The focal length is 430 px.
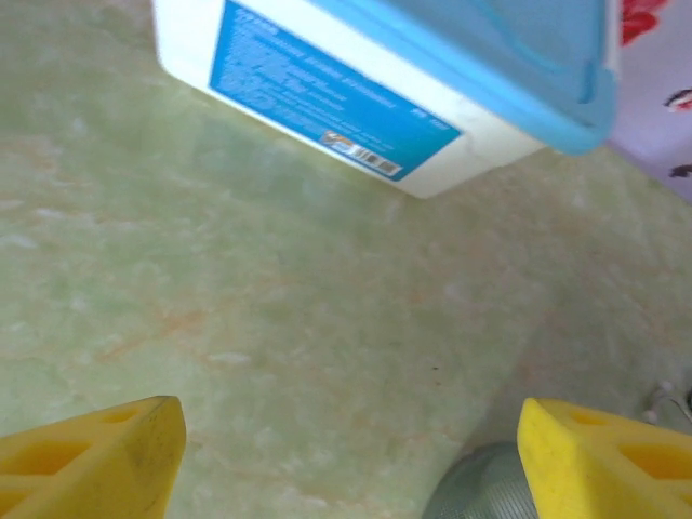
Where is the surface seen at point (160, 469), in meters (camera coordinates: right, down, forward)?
(-0.037, 0.042, 0.084)

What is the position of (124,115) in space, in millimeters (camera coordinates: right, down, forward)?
(-172, -112, 328)

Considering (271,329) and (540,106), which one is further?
(271,329)

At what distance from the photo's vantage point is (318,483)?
0.32 m

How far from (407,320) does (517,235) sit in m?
0.18

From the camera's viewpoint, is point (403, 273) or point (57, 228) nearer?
point (57, 228)

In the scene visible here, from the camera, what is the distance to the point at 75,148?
306 millimetres

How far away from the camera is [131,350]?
0.948 feet

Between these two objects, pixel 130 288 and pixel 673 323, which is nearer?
pixel 130 288

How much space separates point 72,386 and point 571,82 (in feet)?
1.23

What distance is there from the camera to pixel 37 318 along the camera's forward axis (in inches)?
10.69

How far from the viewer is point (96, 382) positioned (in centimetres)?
27.6

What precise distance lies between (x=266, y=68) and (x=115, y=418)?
0.28 metres

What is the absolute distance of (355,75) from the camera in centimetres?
28.1

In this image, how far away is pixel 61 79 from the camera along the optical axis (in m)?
0.32

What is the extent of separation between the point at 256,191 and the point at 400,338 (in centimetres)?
17.9

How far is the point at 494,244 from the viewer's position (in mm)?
455

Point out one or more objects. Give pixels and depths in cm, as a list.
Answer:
- light-blue lid (433, 65): 22.9 cm
